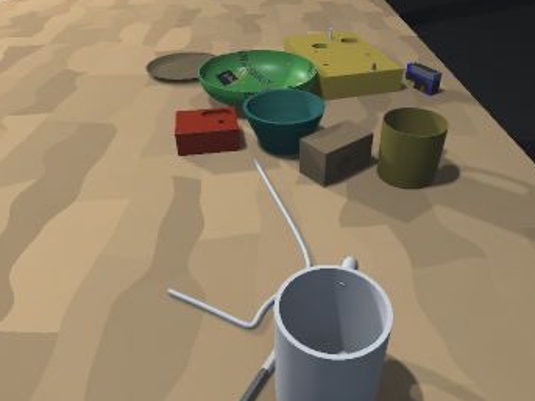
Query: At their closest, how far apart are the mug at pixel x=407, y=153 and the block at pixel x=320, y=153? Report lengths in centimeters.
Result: approx. 0.9 cm
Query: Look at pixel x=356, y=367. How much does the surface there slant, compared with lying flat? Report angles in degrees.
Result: approx. 90 degrees
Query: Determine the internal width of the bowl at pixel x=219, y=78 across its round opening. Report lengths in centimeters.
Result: approx. 17.7 cm
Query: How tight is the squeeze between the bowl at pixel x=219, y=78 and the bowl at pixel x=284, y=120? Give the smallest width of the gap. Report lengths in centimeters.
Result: approx. 1.3 cm
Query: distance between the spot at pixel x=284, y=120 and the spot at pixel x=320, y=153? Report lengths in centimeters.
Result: approx. 13.4 cm
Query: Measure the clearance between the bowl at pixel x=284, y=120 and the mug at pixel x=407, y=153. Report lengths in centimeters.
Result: approx. 7.4 cm
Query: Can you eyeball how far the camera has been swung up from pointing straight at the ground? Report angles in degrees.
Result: approx. 53 degrees
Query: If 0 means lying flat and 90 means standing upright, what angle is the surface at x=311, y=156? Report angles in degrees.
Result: approx. 89 degrees
